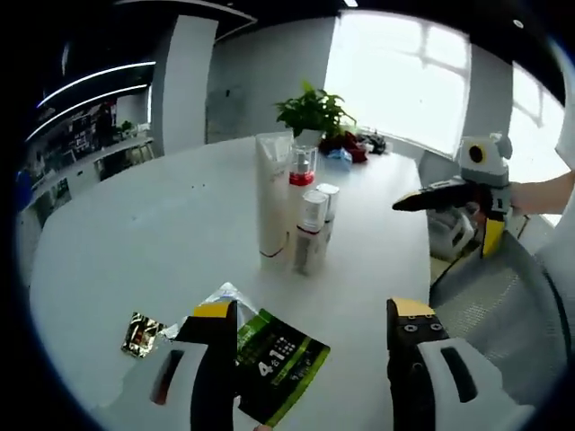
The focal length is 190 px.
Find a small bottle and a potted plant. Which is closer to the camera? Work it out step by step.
Small bottle: at (314, 204), depth: about 21.4 cm
Potted plant: at (314, 114), depth: about 78.1 cm
Comparison: 21.4 < 78.1
Closer to the camera: small bottle
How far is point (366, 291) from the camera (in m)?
0.258
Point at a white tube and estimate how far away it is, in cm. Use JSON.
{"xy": [272, 145], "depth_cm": 17.9}
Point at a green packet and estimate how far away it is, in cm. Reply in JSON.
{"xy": [280, 359], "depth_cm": 16.1}
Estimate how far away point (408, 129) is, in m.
1.783
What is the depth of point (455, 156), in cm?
154.6
